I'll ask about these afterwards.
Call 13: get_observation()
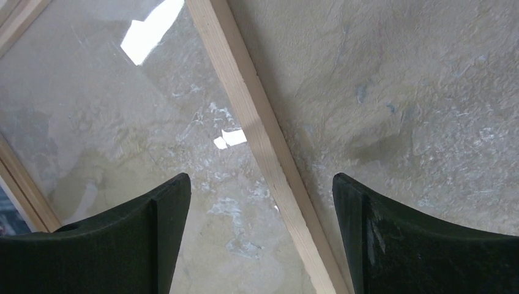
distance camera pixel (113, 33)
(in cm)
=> 19.3 cm.
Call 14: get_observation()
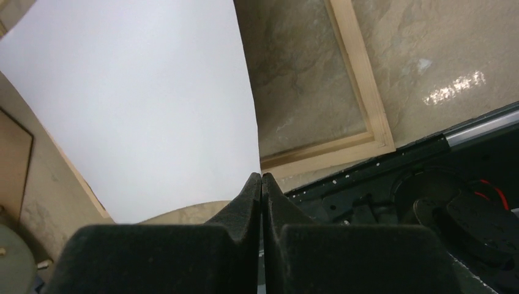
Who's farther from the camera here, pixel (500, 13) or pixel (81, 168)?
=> Pixel (81, 168).
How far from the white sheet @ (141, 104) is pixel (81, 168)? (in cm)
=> 16.7 cm.
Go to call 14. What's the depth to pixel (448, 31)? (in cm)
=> 20.4 cm.
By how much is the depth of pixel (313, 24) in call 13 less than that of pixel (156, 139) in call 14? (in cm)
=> 19.3 cm.
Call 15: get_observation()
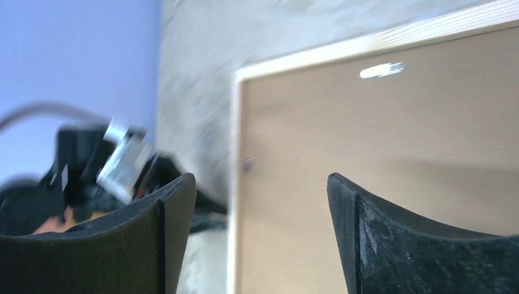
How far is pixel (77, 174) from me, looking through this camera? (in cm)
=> 31.1 cm.
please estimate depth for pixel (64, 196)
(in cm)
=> 30.4 cm.
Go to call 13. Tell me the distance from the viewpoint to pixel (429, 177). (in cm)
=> 15.0 cm.
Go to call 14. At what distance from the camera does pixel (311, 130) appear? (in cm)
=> 27.1 cm.
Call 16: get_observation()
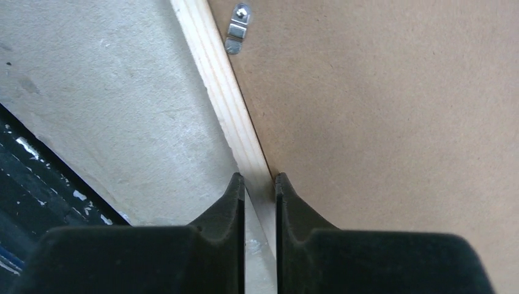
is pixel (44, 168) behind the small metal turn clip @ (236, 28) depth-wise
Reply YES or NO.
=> YES.
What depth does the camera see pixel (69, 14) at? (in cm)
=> 12.4 cm.
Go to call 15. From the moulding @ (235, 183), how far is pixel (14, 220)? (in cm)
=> 24.8 cm.
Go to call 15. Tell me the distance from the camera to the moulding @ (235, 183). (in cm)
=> 38.1 cm.
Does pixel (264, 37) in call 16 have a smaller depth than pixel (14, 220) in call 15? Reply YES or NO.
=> YES.
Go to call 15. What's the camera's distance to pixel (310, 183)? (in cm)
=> 27.7 cm.
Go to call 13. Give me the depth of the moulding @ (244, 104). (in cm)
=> 15.9 cm.
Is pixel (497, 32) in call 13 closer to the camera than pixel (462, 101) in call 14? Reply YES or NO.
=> YES.
